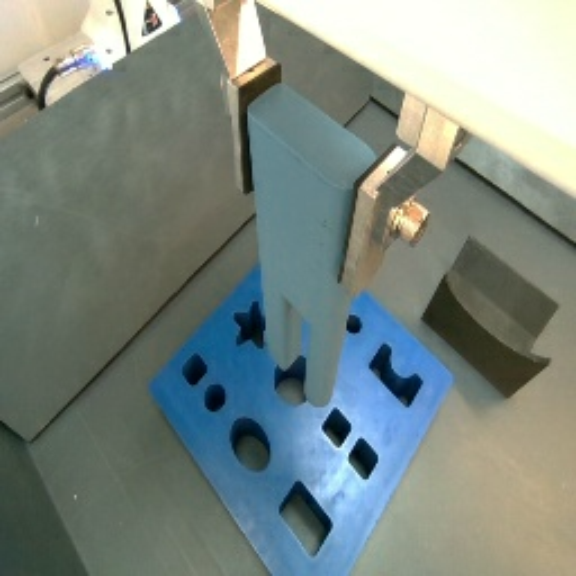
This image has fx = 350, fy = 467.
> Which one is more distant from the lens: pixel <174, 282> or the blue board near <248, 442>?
pixel <174, 282>
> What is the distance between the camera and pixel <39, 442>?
~388 millimetres
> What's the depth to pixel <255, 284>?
~420 millimetres
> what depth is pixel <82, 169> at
~362 millimetres
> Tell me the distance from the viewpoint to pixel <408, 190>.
~109 millimetres
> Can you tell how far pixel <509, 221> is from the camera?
~536 millimetres
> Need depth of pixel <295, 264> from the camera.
~167 millimetres
